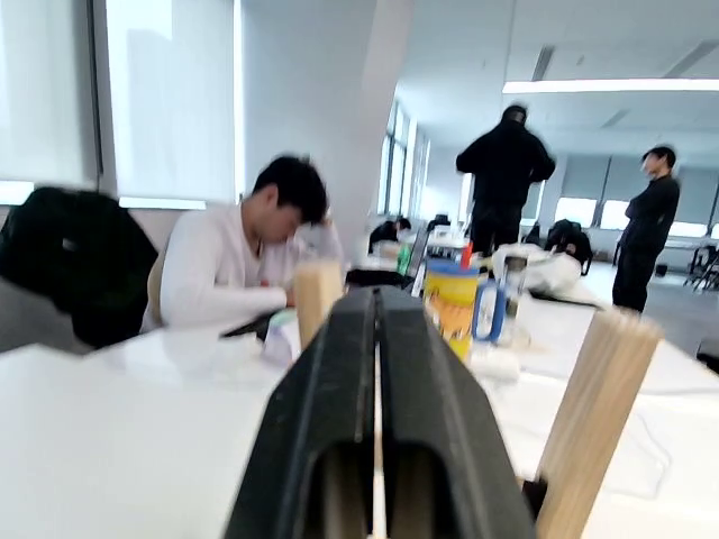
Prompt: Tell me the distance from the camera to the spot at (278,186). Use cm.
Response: 95.7

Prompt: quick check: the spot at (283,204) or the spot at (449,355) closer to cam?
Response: spot at (449,355)

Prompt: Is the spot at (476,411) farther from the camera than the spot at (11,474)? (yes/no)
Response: no

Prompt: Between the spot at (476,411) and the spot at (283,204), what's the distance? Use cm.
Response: 97.4

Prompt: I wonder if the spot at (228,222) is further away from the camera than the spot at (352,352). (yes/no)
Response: yes

